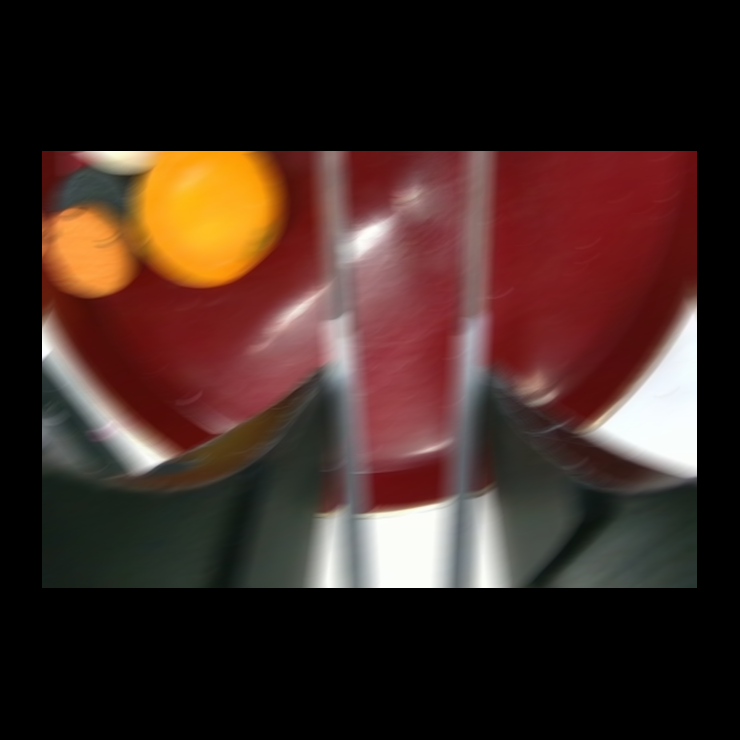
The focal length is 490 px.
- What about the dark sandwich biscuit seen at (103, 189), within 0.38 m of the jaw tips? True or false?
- true
